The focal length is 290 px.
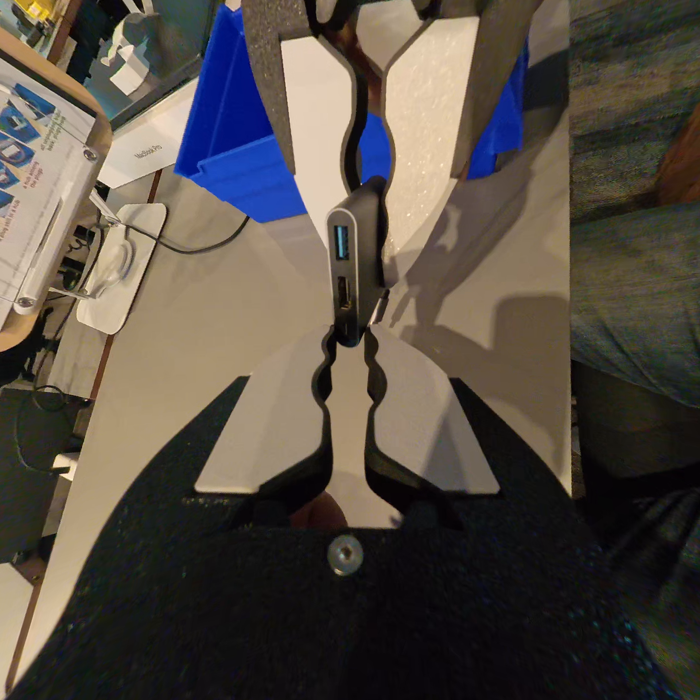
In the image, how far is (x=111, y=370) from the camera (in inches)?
17.41

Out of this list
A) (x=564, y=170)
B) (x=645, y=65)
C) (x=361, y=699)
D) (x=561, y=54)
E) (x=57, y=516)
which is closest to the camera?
(x=361, y=699)

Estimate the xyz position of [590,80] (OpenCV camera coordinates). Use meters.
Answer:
(0.816, -0.916, 0.999)

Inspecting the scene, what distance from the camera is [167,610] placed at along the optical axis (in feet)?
0.140

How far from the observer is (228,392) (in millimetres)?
88

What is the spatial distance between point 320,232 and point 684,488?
46.1 cm

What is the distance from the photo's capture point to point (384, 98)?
102 millimetres

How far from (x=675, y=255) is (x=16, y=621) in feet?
2.991

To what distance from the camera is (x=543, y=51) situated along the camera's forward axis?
25.6cm

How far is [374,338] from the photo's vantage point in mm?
115

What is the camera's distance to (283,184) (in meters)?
0.284

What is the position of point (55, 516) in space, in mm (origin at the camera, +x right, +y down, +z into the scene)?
(-483, 273, 481)

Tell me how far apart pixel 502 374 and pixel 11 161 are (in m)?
0.543

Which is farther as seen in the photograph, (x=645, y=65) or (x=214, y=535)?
(x=645, y=65)

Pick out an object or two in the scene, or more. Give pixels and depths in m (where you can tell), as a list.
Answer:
- slim dark grey USB hub [358,261]: 0.105 m
- white table [227,303]: 0.363 m
- blue bin [234,151]: 0.246 m
- clear stand [42,189]
- white box [140,151]: 0.480 m

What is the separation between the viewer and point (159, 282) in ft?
1.443

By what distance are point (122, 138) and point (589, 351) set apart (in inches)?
29.18

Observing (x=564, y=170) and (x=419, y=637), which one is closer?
(x=419, y=637)
